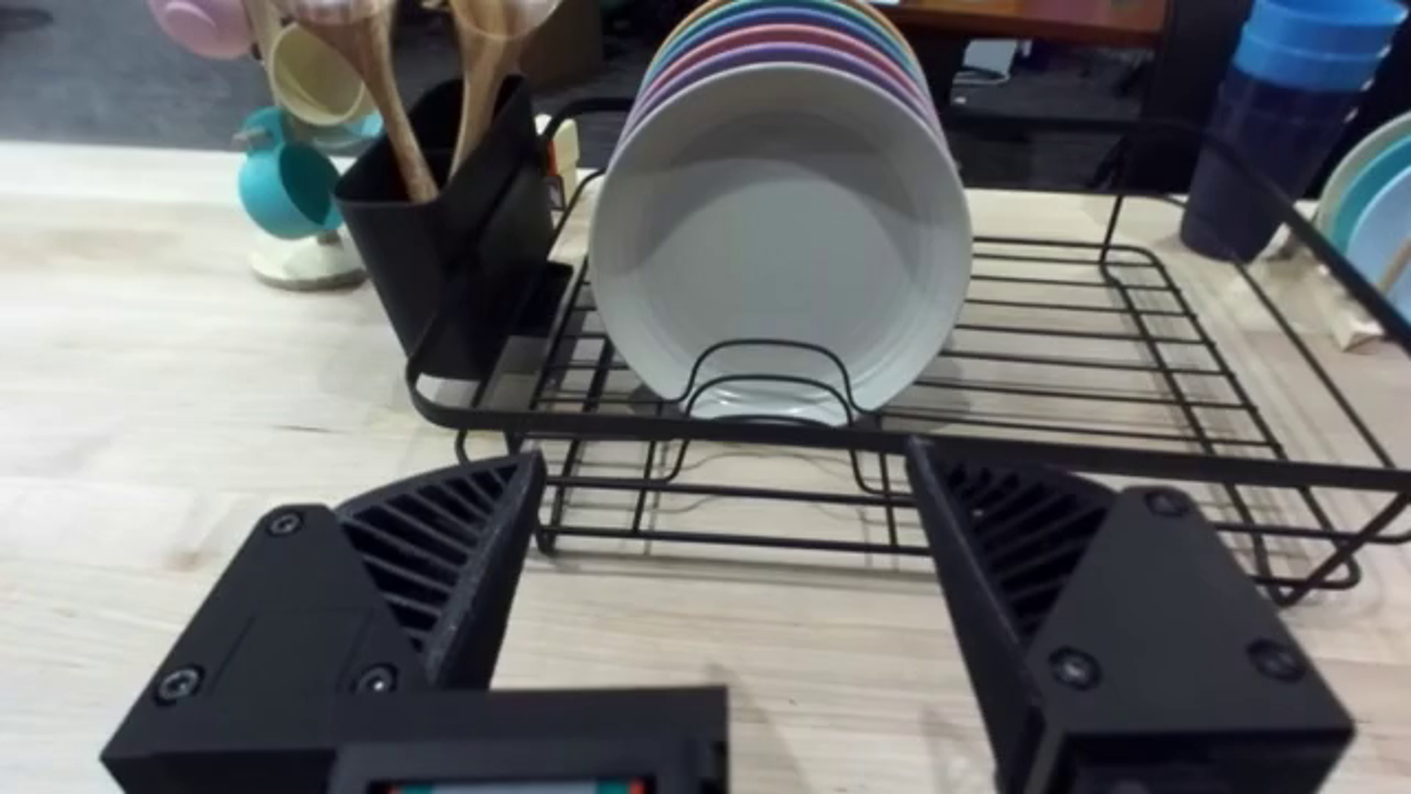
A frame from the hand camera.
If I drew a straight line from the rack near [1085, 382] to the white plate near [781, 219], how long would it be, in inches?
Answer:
8.0 inches
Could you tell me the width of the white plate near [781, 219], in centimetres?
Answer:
17.1 centimetres
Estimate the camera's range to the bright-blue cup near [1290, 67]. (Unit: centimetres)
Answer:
46.4 centimetres
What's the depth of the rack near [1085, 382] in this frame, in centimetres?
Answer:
44.8 centimetres
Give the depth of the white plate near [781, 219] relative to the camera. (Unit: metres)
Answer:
0.379 metres
